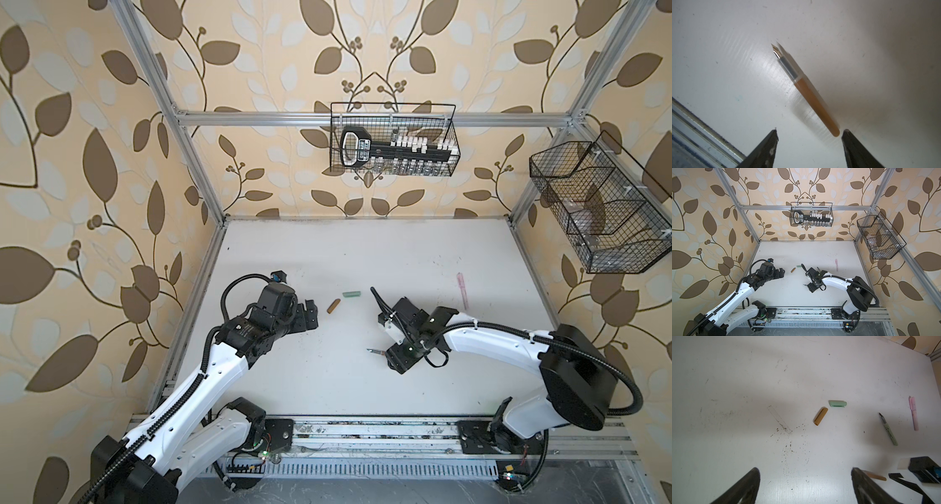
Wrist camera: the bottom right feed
> Along the gripper's forward direction, how far do the fingertips have left to the green pen at pixel (888,429)?
Options: 106 mm | 216 mm
216 mm
> Which way is the green pen at pixel (888,429) from the gripper, left or right?
Options: left | right
right
